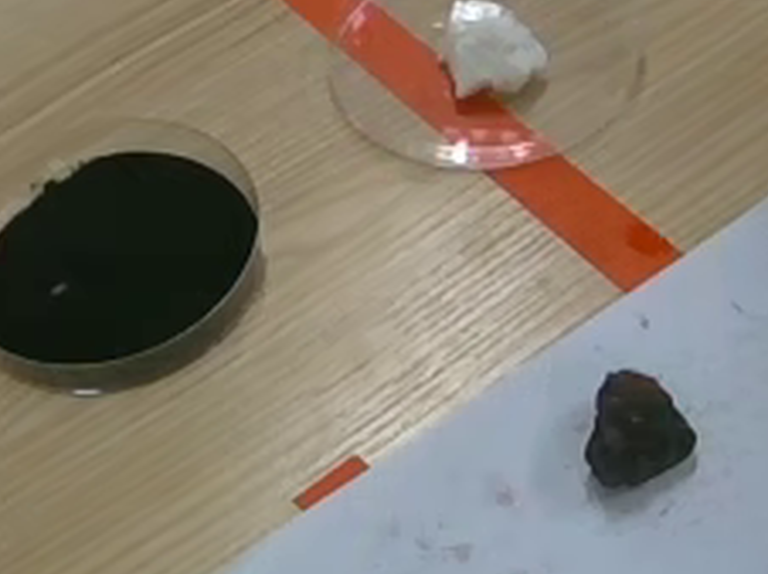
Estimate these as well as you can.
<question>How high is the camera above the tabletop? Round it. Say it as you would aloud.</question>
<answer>Twenty-eight centimetres.</answer>
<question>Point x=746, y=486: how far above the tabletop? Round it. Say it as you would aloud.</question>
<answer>Zero centimetres.</answer>
